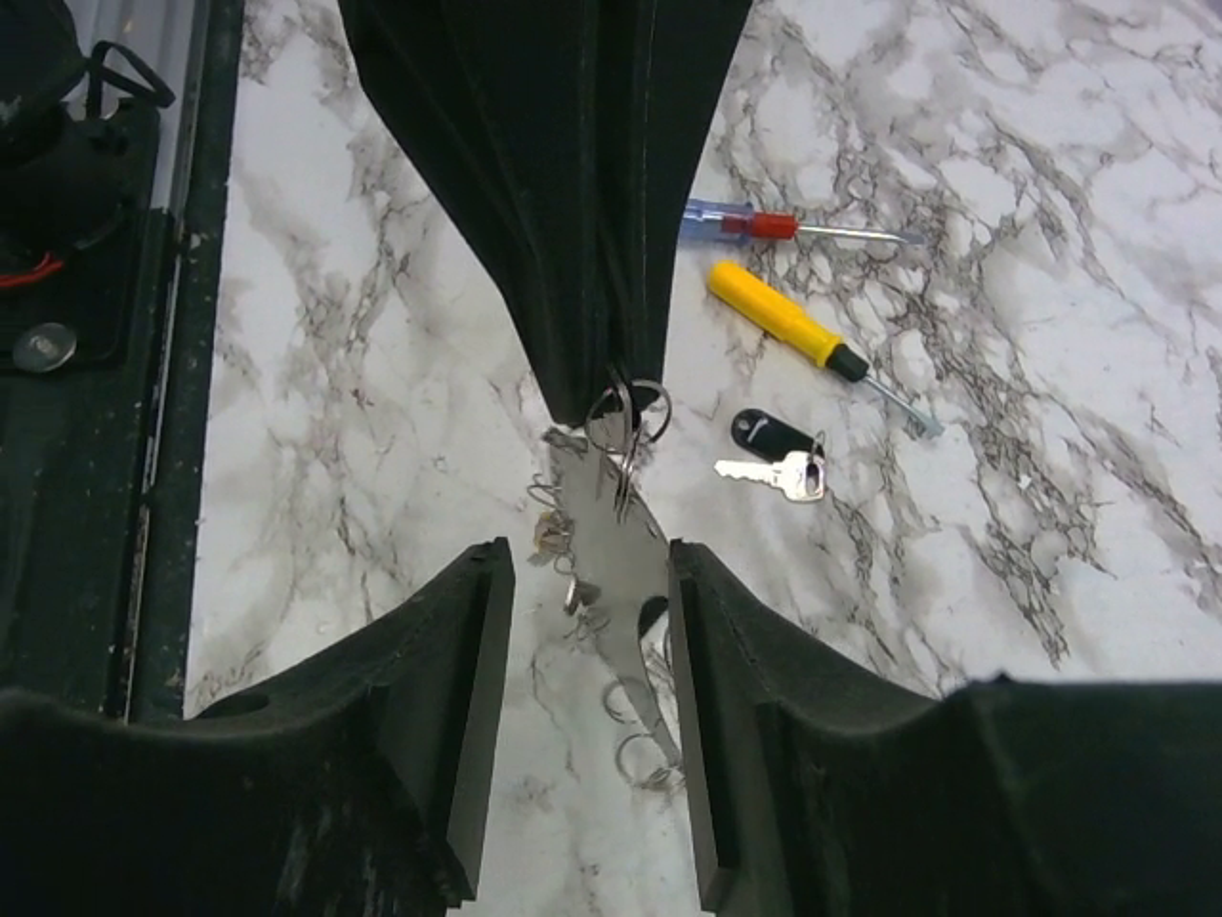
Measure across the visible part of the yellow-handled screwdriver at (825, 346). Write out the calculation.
Actual size ≈ 14.1 cm
Opposite edges: (713, 271), (938, 422)
Size in pixels = sqrt((938 - 713)^2 + (422 - 271)^2) = 271 px
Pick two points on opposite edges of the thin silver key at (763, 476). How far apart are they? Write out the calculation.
Actual size ≈ 4.2 cm
Opposite edges: (722, 476), (808, 476)
Size in pixels = 808 - 722 = 86 px
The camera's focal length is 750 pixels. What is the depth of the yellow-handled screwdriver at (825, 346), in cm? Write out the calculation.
Distance = focal length * actual size / size in pixels = 750 * 14.1 / 271 = 39.0 cm
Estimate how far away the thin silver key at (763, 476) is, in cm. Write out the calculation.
Distance = focal length * actual size / size in pixels = 750 * 4.2 / 86 = 36.6 cm
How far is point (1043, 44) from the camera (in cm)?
52.9
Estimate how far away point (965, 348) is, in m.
0.406
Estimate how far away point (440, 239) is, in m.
0.428
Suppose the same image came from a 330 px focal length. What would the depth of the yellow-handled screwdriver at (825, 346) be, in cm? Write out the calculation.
Distance = focal length * actual size / size in pixels = 330 * 14.1 / 271 = 17.2 cm
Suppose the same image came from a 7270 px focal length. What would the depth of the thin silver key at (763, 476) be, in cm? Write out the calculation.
Distance = focal length * actual size / size in pixels = 7270 * 4.2 / 86 = 355.0 cm
